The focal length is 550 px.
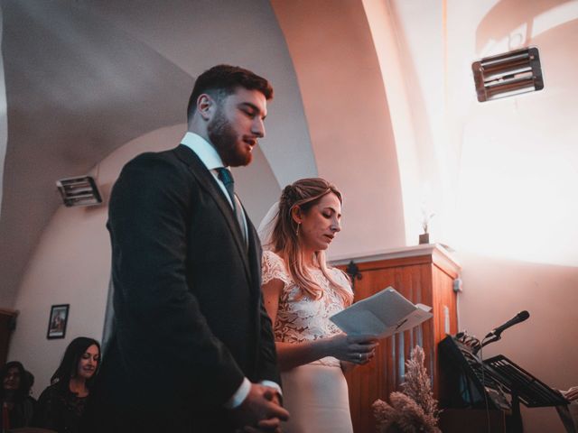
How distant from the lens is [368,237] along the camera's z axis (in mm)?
4246

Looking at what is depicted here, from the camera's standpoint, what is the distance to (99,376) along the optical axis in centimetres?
122

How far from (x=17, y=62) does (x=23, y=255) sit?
258 centimetres

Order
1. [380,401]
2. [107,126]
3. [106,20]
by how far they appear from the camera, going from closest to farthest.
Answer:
[380,401] < [106,20] < [107,126]

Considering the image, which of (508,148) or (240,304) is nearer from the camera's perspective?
(240,304)

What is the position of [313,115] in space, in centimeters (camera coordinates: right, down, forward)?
(19, -76, 416)

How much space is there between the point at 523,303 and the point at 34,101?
5.23 metres

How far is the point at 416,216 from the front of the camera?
4398mm

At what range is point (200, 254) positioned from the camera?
49.0 inches

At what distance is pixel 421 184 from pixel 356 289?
1106mm

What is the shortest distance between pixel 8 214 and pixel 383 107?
16.1ft

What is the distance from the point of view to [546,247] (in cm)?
397

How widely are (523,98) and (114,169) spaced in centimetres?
464

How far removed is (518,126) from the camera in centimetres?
424

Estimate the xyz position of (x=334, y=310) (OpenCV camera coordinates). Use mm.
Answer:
(175, 362, 2115)

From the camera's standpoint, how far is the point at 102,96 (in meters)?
5.92

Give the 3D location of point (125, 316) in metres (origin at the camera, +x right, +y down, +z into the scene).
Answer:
(-0.34, 0.21, 1.14)

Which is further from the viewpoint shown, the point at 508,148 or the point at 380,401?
the point at 508,148

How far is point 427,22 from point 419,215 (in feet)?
4.81

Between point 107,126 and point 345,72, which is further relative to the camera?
point 107,126

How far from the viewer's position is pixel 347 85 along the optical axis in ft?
13.2

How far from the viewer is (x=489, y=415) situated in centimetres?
310

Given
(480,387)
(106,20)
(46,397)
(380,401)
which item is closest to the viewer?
(380,401)
